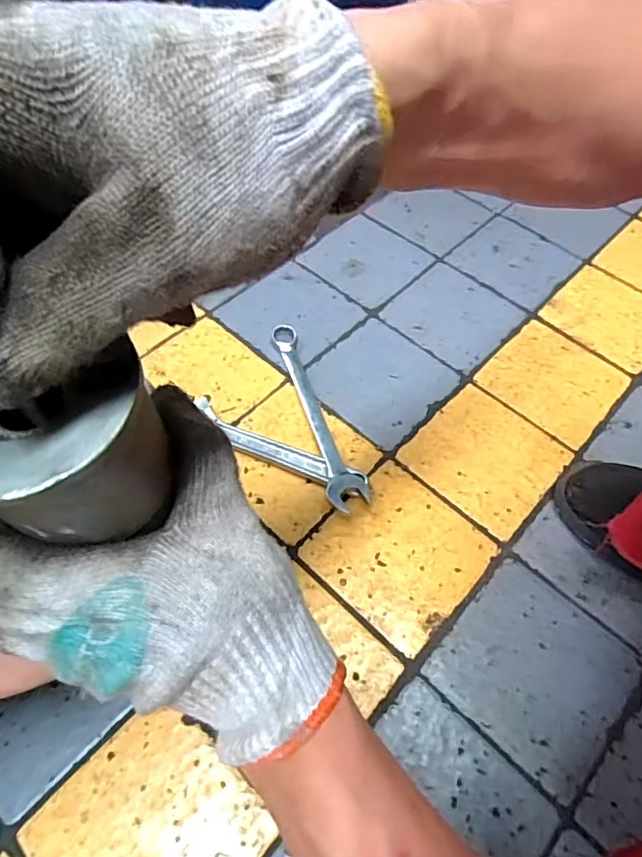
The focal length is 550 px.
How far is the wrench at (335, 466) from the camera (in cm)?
62.6
